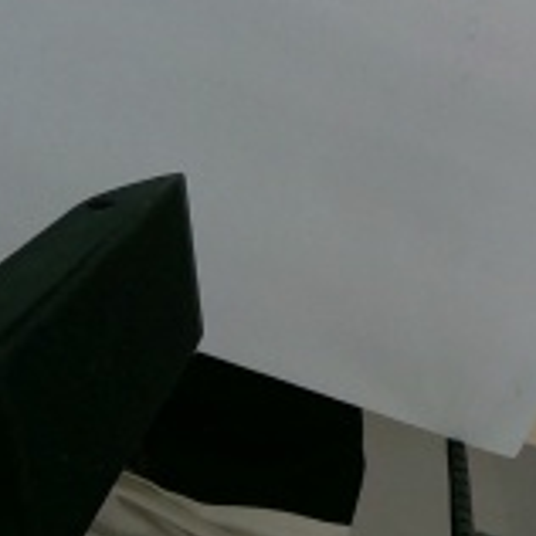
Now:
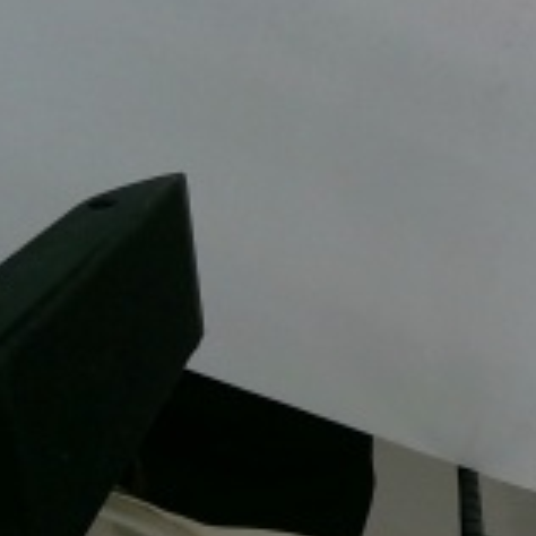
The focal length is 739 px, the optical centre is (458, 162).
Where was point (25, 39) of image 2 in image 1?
[30, 40]
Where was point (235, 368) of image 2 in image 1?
[228, 344]
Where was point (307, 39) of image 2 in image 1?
[288, 35]
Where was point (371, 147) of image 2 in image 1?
[349, 134]
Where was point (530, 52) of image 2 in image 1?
[492, 44]
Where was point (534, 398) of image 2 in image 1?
[506, 368]
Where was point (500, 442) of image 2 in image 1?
[475, 410]
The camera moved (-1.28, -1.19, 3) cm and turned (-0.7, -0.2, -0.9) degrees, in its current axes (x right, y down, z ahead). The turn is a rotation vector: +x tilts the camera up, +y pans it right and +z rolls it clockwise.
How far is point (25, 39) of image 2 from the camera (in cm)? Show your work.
In image 1: (30, 40)
Lens distortion: small
With the camera's turn undone = (30, 40) rotated by (0.7, 0.2, 0.9) degrees = (35, 24)
Shift in y = 24 - 39 = -15 px
Pixels from centre = 24 - 162 = -138 px
Depth = (focal length * move down - pixels from centre * move ahead) / shift = (739 * (-1.19) - (-138) * 3) / (-15) = (-879.41 - (-414)) / (-15) = -465.41 / (-15) = 31.0 cm
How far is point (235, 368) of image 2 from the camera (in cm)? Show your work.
In image 1: (228, 344)
Lens distortion: small
With the camera's turn undone = (228, 344) rotated by (0.7, 0.2, 0.9) degrees = (229, 331)
Shift in y = 331 - 368 = -37 px
Pixels from centre = 331 - 162 = 169 px
Depth = (focal length * move down - pixels from centre * move ahead) / shift = (739 * (-1.19) - 169 * 3) / (-37) = (-879.41 - 507) / (-37) = -1386.41 / (-37) = 37.5 cm
